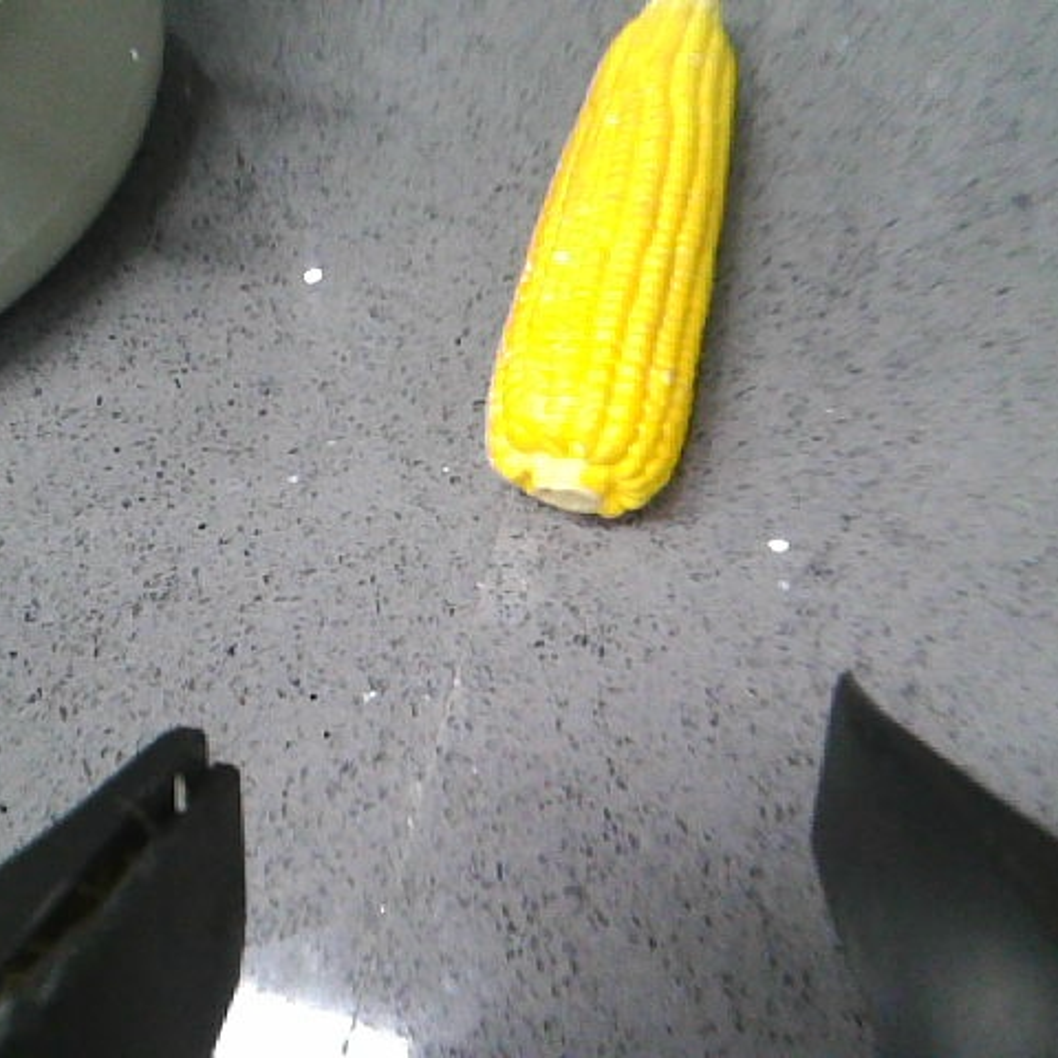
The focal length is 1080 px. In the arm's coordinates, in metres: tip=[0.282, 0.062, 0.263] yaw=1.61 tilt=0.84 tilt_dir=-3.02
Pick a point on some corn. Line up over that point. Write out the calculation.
Corn: pixel (600, 347)
Where the gripper would land: (594, 944)
Gap right in the image: about 0.011 m
Gap up in the image: about 0.130 m
Image right, in the arm's axes = (cos(yaw), sin(yaw)) = (cos(1.61), sin(1.61)) = (-0.039, 0.999)
Image up, in the arm's axes = (-sin(yaw), cos(yaw)) = (-0.999, -0.039)
Move = gap right * image right + gap up * image up = 0.011 * (-0.039, 0.999) + 0.130 * (-0.999, -0.039) = (-0.130, 0.006) m
Goal = tip + move = (0.282, 0.062) + (-0.130, 0.006) = (0.152, 0.068) m
Length of the move = sqrt((-0.130)^2 + 0.006^2) = 0.130 m
Lined up to begin with (within 0.02 m)? 0.130 >= 0.02, so no
